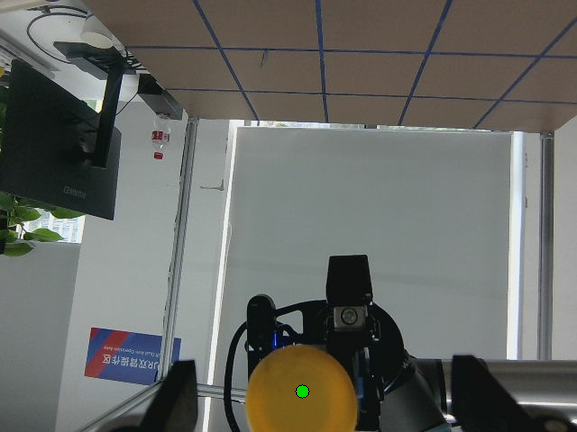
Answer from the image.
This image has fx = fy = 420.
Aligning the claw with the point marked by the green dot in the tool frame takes 0.7 centimetres to the left and 0.7 centimetres down.
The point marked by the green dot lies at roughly 15.5 centimetres from the camera.
